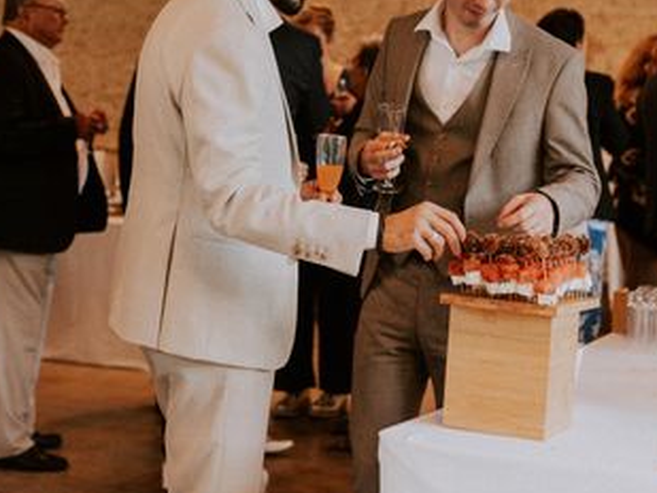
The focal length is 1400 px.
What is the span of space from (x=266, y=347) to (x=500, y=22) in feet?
2.78

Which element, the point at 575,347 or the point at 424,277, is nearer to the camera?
the point at 575,347

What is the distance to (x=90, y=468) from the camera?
530 centimetres

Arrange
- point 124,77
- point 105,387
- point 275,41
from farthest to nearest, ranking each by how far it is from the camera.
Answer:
point 124,77 → point 105,387 → point 275,41

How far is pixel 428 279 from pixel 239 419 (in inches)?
21.2

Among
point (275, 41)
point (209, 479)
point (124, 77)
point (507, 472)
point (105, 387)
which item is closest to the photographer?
point (507, 472)

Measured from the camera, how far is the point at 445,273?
2.77 m

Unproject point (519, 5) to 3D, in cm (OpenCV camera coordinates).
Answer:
(127, -160, 925)

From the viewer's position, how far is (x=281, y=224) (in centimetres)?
233

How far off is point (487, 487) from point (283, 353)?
0.57m

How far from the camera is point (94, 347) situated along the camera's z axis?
24.0 feet

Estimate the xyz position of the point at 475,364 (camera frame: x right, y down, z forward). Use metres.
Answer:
(0.23, 0.19, 2.25)

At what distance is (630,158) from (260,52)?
4.30 meters

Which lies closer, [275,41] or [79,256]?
[275,41]

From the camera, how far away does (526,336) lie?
7.27 ft

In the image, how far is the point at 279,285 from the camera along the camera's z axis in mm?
2560

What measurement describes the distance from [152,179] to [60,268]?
4.83 metres

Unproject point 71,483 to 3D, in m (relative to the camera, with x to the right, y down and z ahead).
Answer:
(-0.93, 0.85, 5.08)

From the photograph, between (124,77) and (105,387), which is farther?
(124,77)

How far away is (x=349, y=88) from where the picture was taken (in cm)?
625

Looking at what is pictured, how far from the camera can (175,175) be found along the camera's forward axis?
2.51 meters

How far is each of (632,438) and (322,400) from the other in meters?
4.03

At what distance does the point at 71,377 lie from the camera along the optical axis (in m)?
7.08
